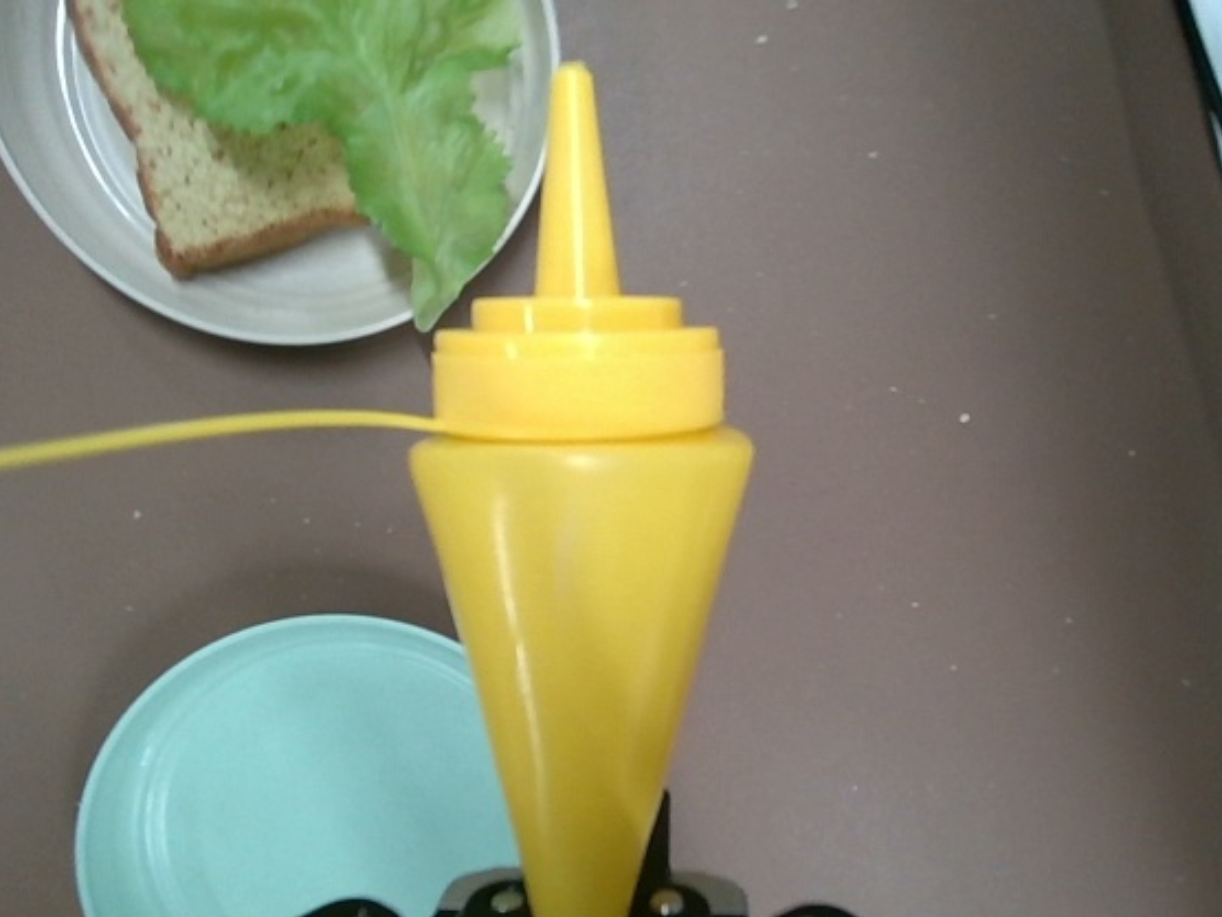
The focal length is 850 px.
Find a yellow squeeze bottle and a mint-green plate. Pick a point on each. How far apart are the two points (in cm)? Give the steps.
Yellow squeeze bottle: at (583, 478), depth: about 8.9 cm
Mint-green plate: at (304, 768), depth: about 35.0 cm
Gap in the image plane: about 17.6 cm
Depth gap = 35.0 - 8.9 = 26.1 cm
Total distance = sqrt(gap in the image plane^2 + depth gap^2) = sqrt(17.6^2 + 26.1^2) = 31.5 cm
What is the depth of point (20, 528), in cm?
33.0
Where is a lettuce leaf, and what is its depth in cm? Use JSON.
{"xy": [383, 71], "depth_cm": 28.9}
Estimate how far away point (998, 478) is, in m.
0.384
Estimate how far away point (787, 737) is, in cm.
38.7
